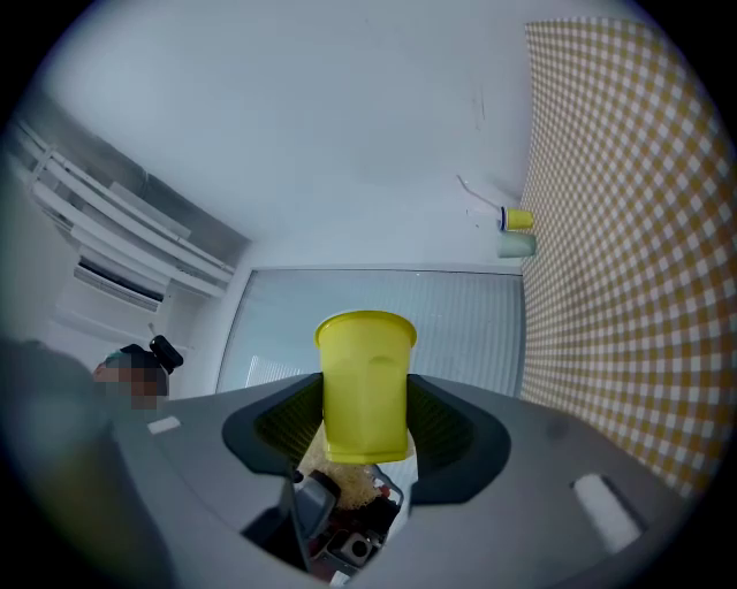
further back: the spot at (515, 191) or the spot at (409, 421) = spot at (515, 191)
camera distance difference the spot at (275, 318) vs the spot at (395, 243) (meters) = 0.211
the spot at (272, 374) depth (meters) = 0.788
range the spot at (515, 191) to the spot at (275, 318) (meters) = 1.257
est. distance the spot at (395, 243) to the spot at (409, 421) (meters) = 0.690
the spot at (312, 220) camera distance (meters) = 0.960
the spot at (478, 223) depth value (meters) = 0.564
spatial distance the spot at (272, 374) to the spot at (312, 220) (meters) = 0.885
